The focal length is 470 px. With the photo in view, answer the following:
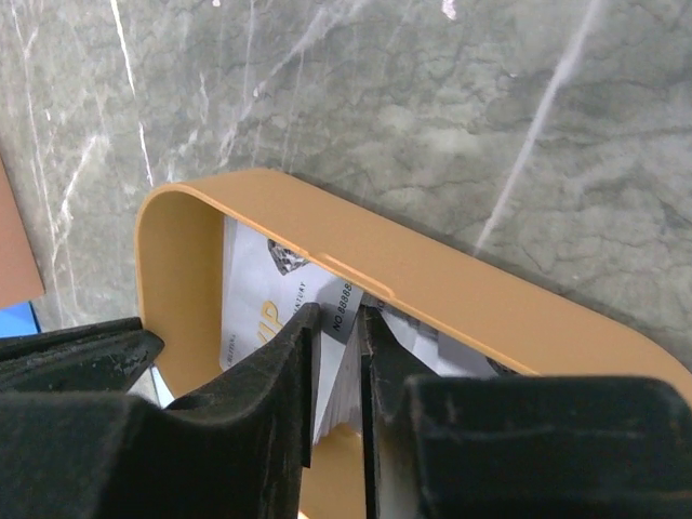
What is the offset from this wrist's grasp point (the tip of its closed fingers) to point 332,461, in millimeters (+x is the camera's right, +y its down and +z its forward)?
(-4, 59, 29)

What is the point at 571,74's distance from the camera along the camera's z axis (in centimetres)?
10.8

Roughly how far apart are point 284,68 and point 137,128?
104 mm

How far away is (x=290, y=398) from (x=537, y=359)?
0.169ft

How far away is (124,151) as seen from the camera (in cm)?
24.3

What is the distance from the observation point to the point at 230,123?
0.186 meters

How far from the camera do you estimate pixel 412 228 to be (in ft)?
0.489

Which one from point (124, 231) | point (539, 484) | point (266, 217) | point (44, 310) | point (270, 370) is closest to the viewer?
point (539, 484)

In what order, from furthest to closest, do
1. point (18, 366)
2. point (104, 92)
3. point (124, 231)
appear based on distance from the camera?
point (124, 231), point (104, 92), point (18, 366)

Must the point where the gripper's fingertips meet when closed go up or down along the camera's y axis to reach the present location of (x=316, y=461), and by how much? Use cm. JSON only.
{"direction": "down", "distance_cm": 5.8}

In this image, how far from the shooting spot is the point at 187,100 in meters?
0.198

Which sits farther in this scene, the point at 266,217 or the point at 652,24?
the point at 266,217

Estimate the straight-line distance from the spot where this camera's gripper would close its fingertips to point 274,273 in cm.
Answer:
2.7

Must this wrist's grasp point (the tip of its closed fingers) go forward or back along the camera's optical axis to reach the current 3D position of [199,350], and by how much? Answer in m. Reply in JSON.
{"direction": "forward", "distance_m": 0.052}

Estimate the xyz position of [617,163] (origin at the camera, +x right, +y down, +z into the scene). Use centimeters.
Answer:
(6.4, -2.2, 10.8)

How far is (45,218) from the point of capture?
1.112 feet

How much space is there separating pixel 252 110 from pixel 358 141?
49mm

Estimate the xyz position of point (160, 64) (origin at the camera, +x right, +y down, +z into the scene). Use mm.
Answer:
(-79, -84, 202)

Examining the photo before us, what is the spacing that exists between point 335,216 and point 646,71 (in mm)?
83

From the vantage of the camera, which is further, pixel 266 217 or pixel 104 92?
pixel 104 92

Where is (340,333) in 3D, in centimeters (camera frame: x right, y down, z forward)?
(-0.2, 2.3, 14.5)

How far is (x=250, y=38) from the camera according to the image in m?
0.166

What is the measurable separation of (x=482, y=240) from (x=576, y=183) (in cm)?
3.0

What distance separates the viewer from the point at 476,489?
2.9cm

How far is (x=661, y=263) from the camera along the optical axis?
10.8cm

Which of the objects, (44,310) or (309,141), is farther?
(44,310)

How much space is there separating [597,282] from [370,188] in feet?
0.240
